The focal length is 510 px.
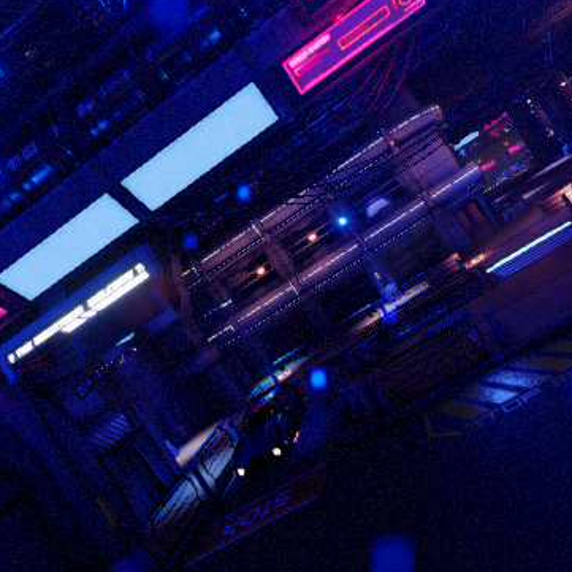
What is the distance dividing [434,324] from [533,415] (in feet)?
32.8

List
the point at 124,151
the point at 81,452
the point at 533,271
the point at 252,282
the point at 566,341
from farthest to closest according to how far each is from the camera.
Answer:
the point at 252,282 > the point at 533,271 > the point at 81,452 > the point at 124,151 > the point at 566,341

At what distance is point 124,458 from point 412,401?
1167 cm

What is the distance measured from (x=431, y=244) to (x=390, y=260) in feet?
9.08

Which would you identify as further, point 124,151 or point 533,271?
point 533,271

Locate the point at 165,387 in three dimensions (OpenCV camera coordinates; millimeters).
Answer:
(-7648, 6356, 32065)

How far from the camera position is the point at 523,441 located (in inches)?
367

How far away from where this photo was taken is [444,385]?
44.5 feet

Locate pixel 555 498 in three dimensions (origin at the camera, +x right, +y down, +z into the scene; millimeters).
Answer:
(3874, 3048, 7486)

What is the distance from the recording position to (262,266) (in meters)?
34.7

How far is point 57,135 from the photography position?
14.0 meters

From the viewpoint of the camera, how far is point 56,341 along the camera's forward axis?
63.9 feet

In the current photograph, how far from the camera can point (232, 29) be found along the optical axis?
1278 centimetres

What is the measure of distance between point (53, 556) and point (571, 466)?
16675 millimetres

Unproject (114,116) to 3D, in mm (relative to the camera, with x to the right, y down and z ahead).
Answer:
(-4738, -4697, 13767)

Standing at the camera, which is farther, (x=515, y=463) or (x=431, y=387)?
(x=431, y=387)

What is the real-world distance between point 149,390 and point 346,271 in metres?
14.2

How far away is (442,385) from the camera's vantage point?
44.7 ft

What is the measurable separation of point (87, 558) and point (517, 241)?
23515mm

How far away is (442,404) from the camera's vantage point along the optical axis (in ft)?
42.7

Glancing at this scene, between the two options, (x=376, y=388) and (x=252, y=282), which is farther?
(x=252, y=282)

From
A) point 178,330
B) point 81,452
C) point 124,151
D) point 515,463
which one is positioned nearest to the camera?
point 515,463

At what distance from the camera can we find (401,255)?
3306 centimetres
